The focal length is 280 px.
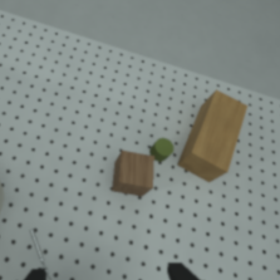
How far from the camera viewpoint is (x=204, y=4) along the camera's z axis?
6.465 feet

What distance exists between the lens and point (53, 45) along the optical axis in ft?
1.243

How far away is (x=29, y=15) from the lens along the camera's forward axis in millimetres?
1498

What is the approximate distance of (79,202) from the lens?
0.301m

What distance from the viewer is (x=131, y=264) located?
293 mm

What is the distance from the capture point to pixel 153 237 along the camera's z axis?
1.023 feet

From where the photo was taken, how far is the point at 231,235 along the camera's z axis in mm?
342

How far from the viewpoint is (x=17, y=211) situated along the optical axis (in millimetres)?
276
